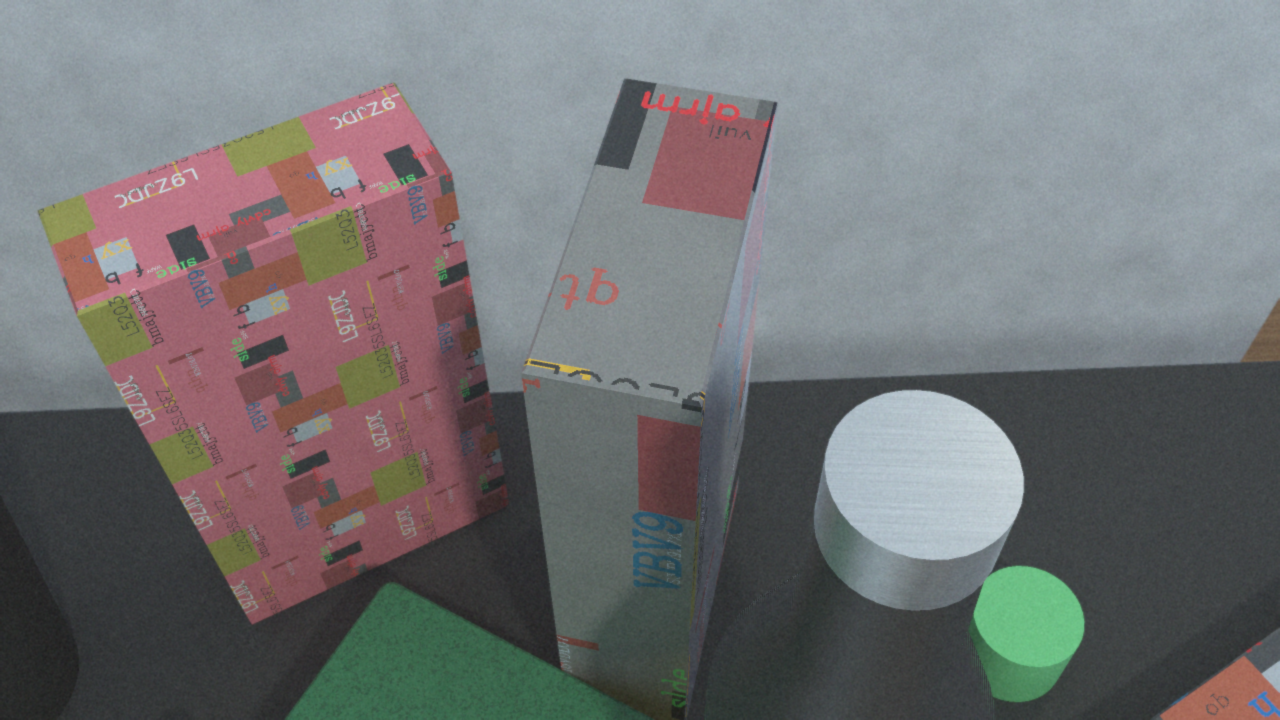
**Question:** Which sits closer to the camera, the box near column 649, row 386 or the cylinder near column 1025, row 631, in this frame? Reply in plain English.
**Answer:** The box is closer to the camera.

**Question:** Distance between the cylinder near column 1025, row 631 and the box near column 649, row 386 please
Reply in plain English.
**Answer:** 19.4cm

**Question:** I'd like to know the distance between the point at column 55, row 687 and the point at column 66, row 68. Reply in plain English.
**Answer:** Straight line: 47.1cm.

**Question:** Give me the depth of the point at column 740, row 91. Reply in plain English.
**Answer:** It's roughly 80.6cm from the lens.

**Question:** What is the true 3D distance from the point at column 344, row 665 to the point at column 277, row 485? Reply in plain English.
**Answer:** approx 5.6cm

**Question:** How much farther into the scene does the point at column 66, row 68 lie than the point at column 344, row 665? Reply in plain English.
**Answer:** 37.7cm.

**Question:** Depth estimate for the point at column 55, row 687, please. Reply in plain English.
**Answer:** 41.2cm.

